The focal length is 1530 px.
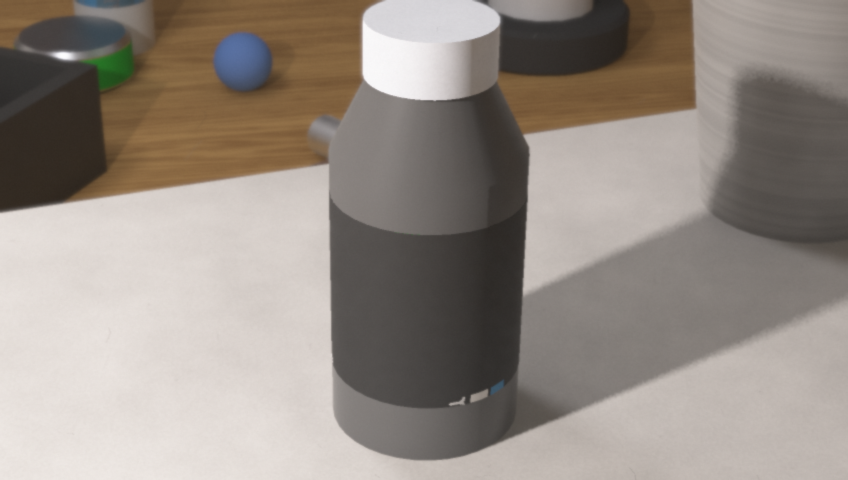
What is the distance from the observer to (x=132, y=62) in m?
1.134

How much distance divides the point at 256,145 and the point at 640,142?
1.809ft

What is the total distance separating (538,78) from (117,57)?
0.312 meters

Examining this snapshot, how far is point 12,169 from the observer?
905mm

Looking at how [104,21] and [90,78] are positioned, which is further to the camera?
[104,21]

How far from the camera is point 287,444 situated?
367 millimetres

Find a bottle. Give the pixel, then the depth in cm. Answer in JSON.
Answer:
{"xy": [427, 236], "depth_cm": 33.3}

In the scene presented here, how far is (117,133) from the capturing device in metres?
1.054

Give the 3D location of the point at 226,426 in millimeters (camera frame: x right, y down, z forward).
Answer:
(-48, 46, 373)

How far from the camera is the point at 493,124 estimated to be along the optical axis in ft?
1.096

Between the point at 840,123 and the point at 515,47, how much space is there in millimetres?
719

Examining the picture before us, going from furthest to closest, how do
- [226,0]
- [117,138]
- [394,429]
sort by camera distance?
[226,0]
[117,138]
[394,429]

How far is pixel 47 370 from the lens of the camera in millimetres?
394

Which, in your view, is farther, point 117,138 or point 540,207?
point 117,138

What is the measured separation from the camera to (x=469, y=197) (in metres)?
0.331

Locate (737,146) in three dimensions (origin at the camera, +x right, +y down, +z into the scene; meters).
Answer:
(0.093, -0.028, 0.453)

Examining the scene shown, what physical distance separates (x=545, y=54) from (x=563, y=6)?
44 mm

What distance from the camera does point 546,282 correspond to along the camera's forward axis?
17.22 inches
